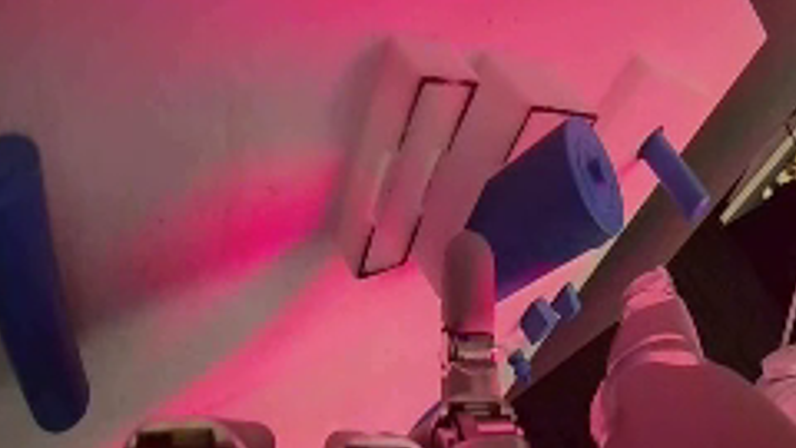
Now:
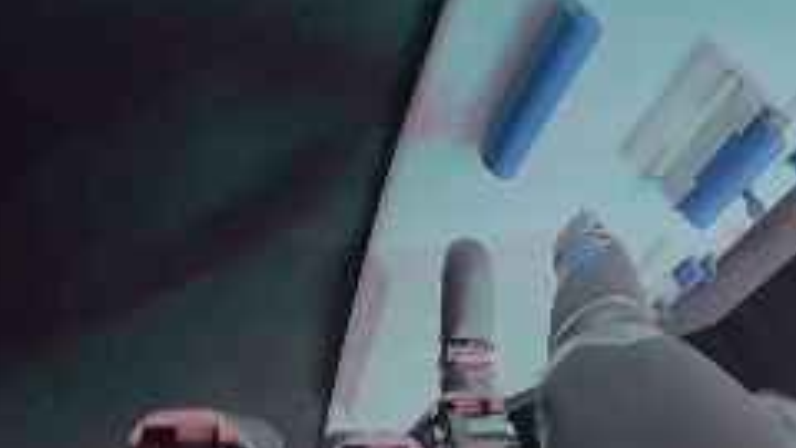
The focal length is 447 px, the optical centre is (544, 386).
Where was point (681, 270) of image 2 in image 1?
[528, 318]
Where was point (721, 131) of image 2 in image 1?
[475, 175]
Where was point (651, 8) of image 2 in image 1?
[214, 46]
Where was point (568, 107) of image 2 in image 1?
[167, 257]
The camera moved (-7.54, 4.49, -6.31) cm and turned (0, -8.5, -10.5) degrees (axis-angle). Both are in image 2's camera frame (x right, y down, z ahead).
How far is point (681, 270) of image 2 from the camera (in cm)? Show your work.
Match in image 1: (528, 318)
Lens distortion: too large to triangulate
Estimated depth: about 36.0 cm
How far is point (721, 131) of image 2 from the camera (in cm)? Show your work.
Match in image 1: (475, 175)
Lens distortion: too large to triangulate
Estimated depth: about 18.4 cm
